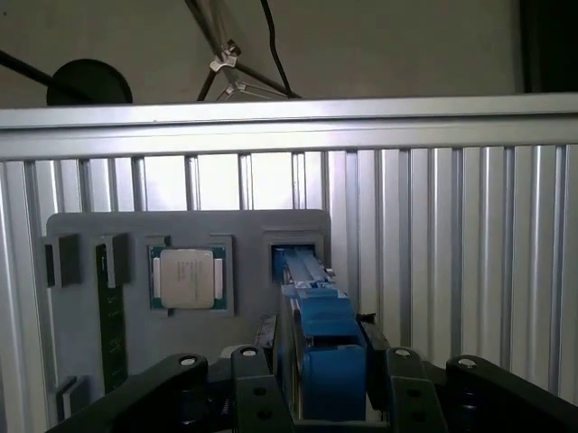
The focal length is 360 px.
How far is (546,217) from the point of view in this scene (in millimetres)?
274

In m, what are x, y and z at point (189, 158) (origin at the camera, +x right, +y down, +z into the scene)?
(-0.074, -0.047, 0.265)

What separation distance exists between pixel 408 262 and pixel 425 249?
16 mm

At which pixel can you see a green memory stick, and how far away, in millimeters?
[113,325], 251 millimeters

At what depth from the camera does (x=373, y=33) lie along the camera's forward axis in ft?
3.500

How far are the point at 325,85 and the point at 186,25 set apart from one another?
452mm

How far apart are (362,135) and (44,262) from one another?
23.8cm

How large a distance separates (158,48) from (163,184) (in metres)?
0.983

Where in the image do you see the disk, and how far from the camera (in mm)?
(327,312), 131 mm

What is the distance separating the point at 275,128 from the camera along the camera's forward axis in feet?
0.866

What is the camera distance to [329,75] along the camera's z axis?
1.068m

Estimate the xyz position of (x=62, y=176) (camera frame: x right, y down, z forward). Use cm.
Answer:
(-16.7, -3.3, 26.2)

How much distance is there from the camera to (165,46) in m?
1.061

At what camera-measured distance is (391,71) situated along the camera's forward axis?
107.2 cm

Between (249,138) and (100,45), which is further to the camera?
(100,45)

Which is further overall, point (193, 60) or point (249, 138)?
point (193, 60)

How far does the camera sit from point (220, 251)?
0.827ft

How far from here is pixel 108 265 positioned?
238 millimetres

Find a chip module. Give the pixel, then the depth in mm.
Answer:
(187,279), 249 mm

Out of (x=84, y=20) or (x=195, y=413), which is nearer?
(x=195, y=413)
